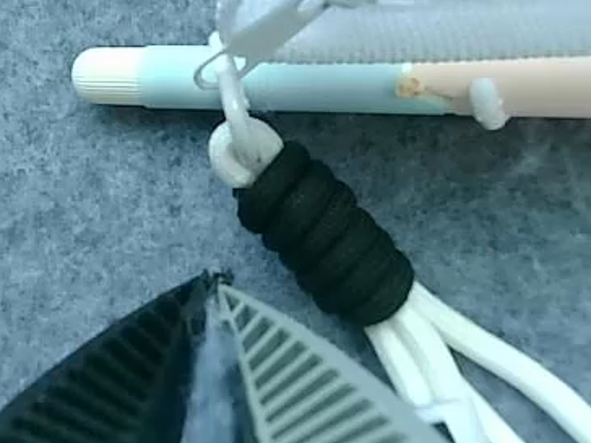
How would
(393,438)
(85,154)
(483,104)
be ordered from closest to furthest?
(393,438)
(483,104)
(85,154)

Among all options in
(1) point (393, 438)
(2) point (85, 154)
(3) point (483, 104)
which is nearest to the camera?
(1) point (393, 438)

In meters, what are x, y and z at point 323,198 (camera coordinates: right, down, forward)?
(0.004, -0.003, 0.109)

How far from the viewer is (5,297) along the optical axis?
131 millimetres

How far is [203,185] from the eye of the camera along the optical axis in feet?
0.42

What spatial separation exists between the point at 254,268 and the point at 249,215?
1.6cm

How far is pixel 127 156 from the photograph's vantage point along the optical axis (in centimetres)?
12.9

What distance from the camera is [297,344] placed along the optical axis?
0.351 ft

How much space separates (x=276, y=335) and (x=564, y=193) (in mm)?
52

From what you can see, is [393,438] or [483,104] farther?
[483,104]

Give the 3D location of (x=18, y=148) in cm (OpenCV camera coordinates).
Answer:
(-5.2, -1.4, 13.3)

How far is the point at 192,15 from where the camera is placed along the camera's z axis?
0.431ft

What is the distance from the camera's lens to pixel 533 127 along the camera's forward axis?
0.12 metres

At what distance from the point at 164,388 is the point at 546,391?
0.06 metres

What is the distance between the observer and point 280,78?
0.387 ft

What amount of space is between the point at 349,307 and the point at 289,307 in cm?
1.5

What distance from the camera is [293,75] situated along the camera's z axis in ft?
0.39

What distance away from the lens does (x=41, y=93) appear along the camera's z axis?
134mm

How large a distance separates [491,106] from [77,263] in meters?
0.07

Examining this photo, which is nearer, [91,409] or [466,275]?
[91,409]

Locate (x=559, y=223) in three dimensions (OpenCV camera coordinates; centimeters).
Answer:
(4.2, 0.0, 12.3)
